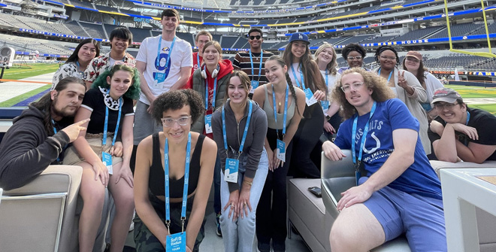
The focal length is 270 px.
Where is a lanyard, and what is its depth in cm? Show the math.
Pixel: (167, 183)
Endpoints: (170, 234), (189, 132)
Size in pixels = √((189 - 170)² + (234 - 132)²) = 104 px
Real size ≈ 53.1 cm
Depth = focal length · real size / size in pixels = 270 · 53.1 / 104 = 137.9 cm
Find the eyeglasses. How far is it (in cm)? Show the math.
Pixel: (173, 121)
Endpoints: (161, 122), (189, 119)
Size in pixels = √((189 - 161)² + (122 - 119)²) = 28 px
Real size ≈ 13.6 cm
Depth = focal length · real size / size in pixels = 270 · 13.6 / 28 = 131.1 cm
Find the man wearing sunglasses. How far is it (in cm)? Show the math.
Pixel: (253, 59)
Endpoints: (250, 97), (254, 28)
Size in pixels = √((254 - 250)² + (97 - 28)²) = 69 px
Real size ≈ 67.1 cm
Depth = focal length · real size / size in pixels = 270 · 67.1 / 69 = 262.6 cm
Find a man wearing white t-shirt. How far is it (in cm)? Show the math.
Pixel: (160, 71)
Endpoints: (133, 155), (176, 10)
Size in pixels = √((176 - 133)² + (155 - 10)²) = 151 px
Real size ≈ 128.5 cm
Depth = focal length · real size / size in pixels = 270 · 128.5 / 151 = 229.8 cm
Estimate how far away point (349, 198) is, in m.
1.249
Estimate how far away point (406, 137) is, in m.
1.312
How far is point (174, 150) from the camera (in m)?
1.425
